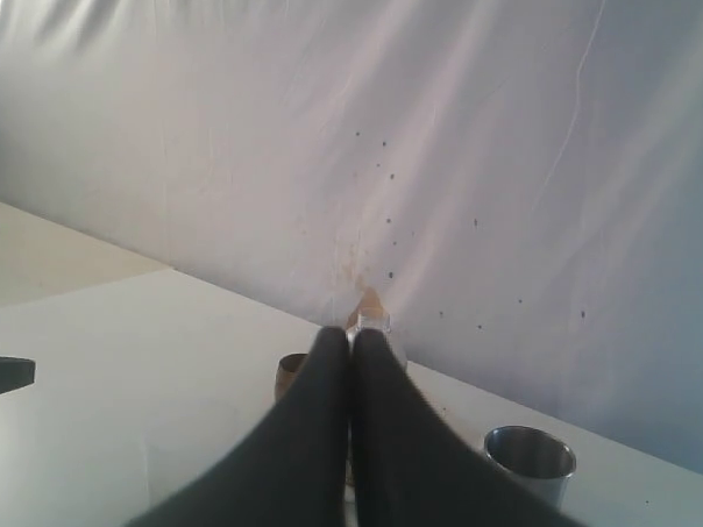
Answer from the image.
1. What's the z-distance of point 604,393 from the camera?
about 864 millimeters
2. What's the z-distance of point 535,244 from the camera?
about 872 millimeters
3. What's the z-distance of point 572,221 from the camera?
about 832 millimeters
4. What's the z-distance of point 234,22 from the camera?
about 1044 millimeters
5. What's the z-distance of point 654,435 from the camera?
about 834 millimeters
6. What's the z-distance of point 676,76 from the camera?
about 710 millimeters
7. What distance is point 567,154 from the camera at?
about 808 millimeters
